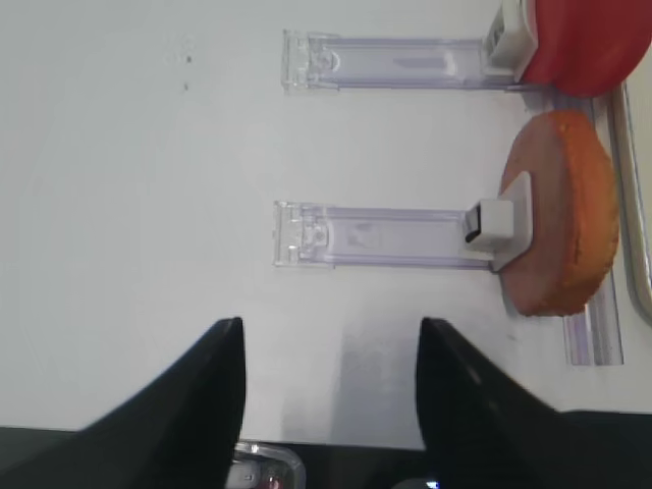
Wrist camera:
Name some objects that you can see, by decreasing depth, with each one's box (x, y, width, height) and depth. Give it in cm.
clear plastic rail: [282, 31, 251, 61], 32.4 cm
white plastic block: [484, 0, 54, 80], 28.5 cm
clear plastic case: [225, 441, 81, 48], 26.4 cm
red round object: [524, 0, 128, 97], 25.9 cm
white plastic block: [464, 200, 50, 52], 24.7 cm
orange round sponge: [500, 111, 119, 205], 19.2 cm

